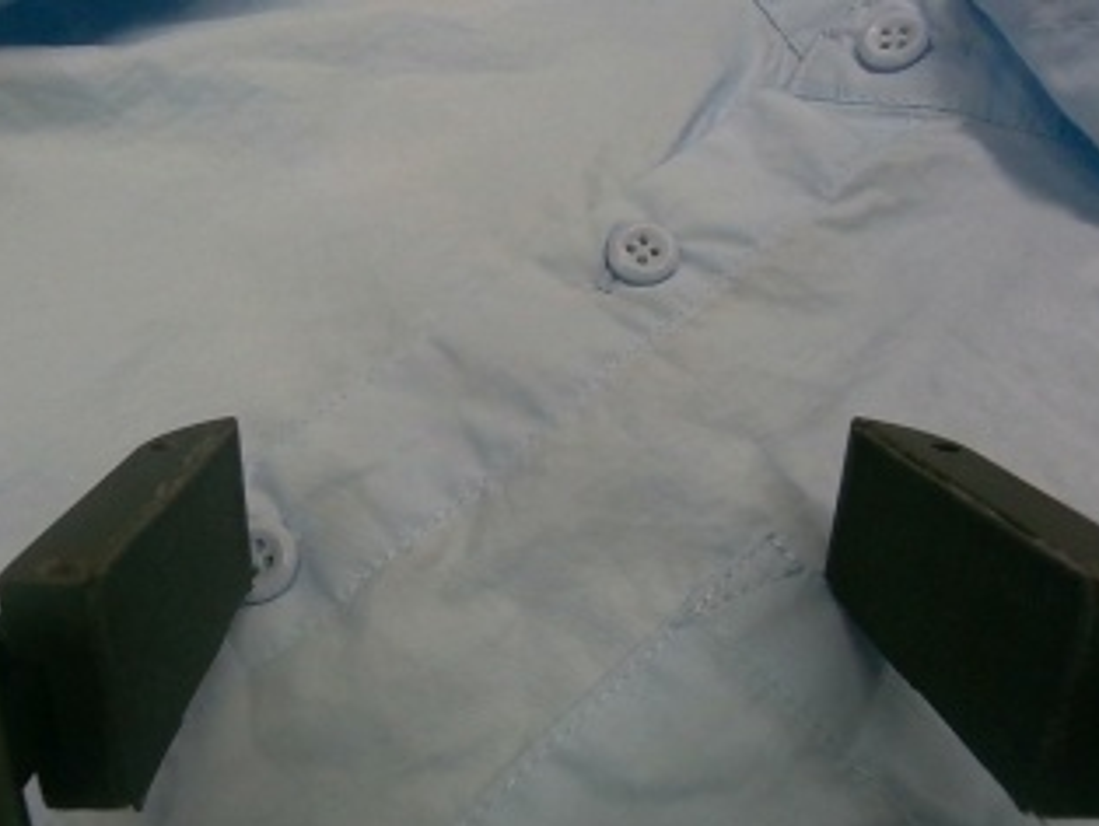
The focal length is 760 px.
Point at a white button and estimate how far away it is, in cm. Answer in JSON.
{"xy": [638, 243], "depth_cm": 13.0}
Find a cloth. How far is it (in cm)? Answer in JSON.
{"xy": [253, 215], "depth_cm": 14.2}
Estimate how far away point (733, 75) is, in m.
0.153
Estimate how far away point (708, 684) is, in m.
0.096
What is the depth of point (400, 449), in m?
0.115
